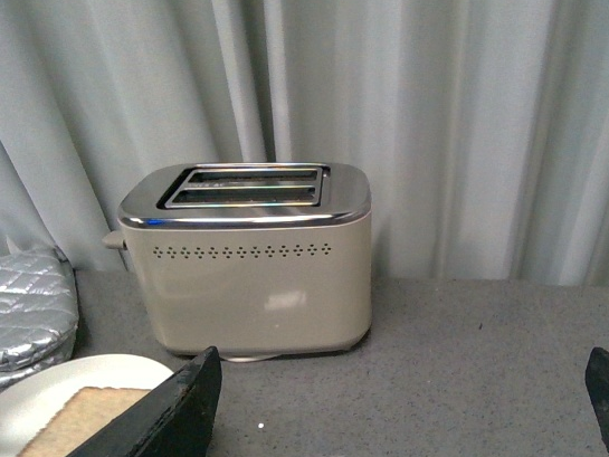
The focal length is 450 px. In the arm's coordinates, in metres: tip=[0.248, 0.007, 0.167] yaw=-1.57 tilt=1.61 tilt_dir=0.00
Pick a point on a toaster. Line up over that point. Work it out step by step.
Toaster: at (251, 266)
Where the gripper would land: below the picture
Offset right in the picture ~ -0.115 m
Offset up in the picture ~ 0.296 m
Picture right, in the arm's axes = (cos(yaw), sin(yaw)) = (cos(-1.57), sin(-1.57)) = (0.001, -1.000)
Picture up, in the arm's axes = (-sin(yaw), cos(yaw)) = (1.000, 0.001)
Move = offset right * picture right + offset up * picture up = -0.115 * (0.001, -1.000) + 0.296 * (1.000, 0.001) = (0.296, 0.115) m
Goal = tip + move = (0.248, 0.007) + (0.296, 0.115) = (0.544, 0.122) m
Distance to move = sqrt(0.296**2 + 0.115**2) = 0.318 m
Already lined up (within 0.02 m)? 0.318 >= 0.02, so no
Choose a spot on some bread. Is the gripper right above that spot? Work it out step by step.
Bread: at (73, 427)
Where the gripper would land: below the picture
Offset right in the picture ~ -0.226 m
Offset up in the picture ~ 0.153 m
Picture right, in the arm's axes = (cos(yaw), sin(yaw)) = (cos(-1.57), sin(-1.57)) = (0.001, -1.000)
Picture up, in the arm's axes = (-sin(yaw), cos(yaw)) = (1.000, 0.001)
Move = offset right * picture right + offset up * picture up = -0.226 * (0.001, -1.000) + 0.153 * (1.000, 0.001) = (0.153, 0.226) m
Goal = tip + move = (0.248, 0.007) + (0.153, 0.226) = (0.401, 0.233) m
Distance to move = sqrt(0.153**2 + 0.226**2) = 0.273 m
Lined up (within 0.02 m)? 0.273 >= 0.02, so no
